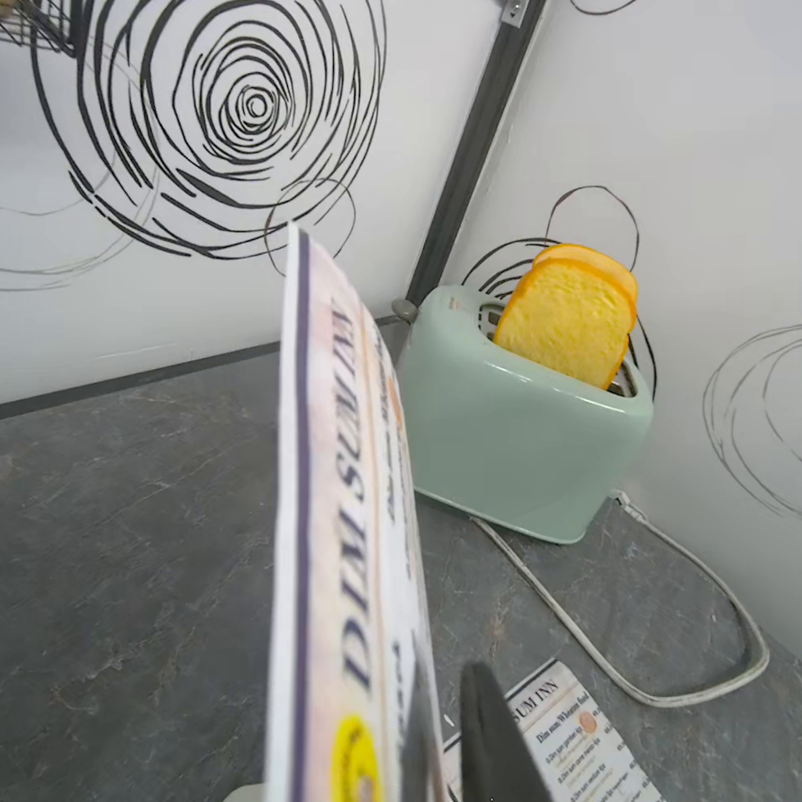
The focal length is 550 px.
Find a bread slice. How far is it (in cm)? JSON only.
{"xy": [570, 316], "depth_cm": 45.7}
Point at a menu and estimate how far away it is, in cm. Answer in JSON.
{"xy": [608, 801], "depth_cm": 37.6}
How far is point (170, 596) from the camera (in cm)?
38.0
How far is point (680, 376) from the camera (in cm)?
62.5
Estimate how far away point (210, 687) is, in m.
0.346
